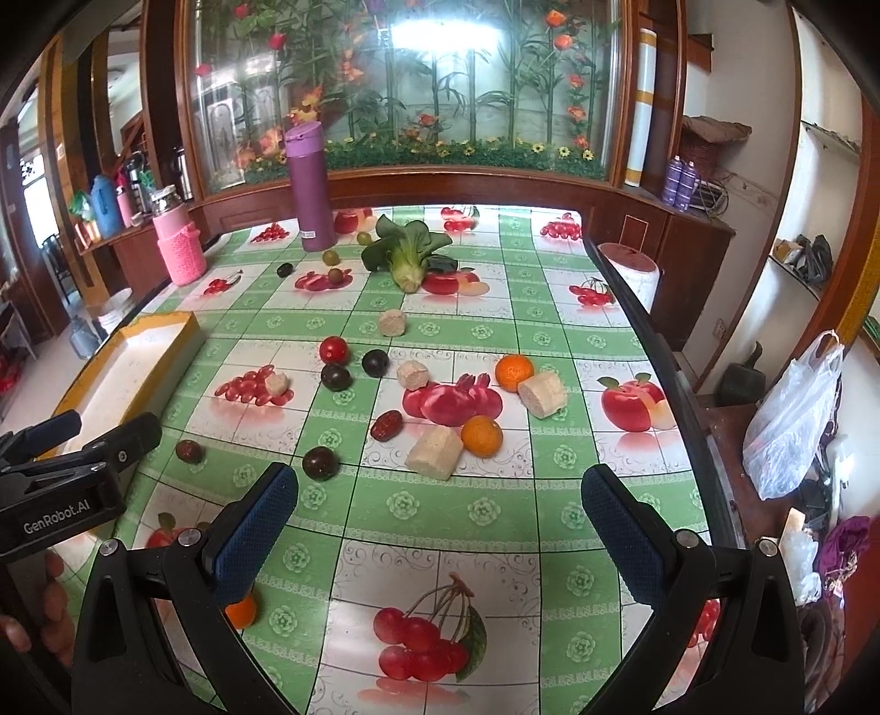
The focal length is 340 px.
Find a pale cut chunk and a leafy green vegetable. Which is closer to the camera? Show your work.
Pale cut chunk: at (435, 455), depth ≈ 22.7 cm
Leafy green vegetable: at (401, 249), depth ≈ 42.4 cm
Compare the depths: 22.7 < 42.4
Closer to the camera: pale cut chunk
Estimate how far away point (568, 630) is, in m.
0.155
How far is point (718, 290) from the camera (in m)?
1.131
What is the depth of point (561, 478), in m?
0.240
